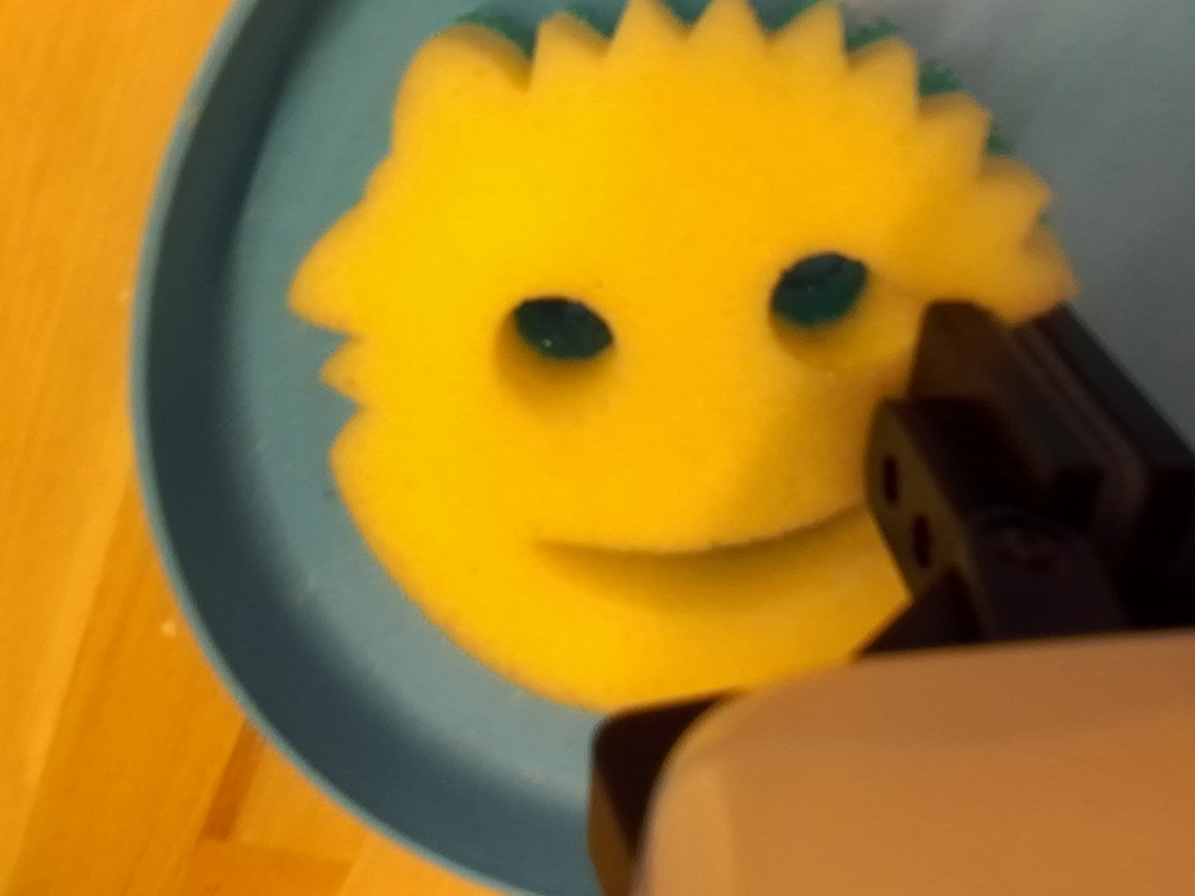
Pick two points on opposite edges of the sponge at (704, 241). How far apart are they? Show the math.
Physical size: about 9.9 cm
Edges: (484, 661), (830, 4)
Size in pixels = sqrt((830 - 484)^2 + (661 - 4)^2) = 743 px
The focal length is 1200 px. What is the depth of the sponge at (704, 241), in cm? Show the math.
Depth = focal length * physical size / size in pixels = 1200 * 9.9 / 743 = 16.0 cm
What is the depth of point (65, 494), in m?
0.214
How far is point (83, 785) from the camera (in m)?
0.251
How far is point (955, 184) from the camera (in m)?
0.144
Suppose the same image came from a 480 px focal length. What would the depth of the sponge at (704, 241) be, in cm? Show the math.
Depth = focal length * physical size / size in pixels = 480 * 9.9 / 743 = 6.4 cm
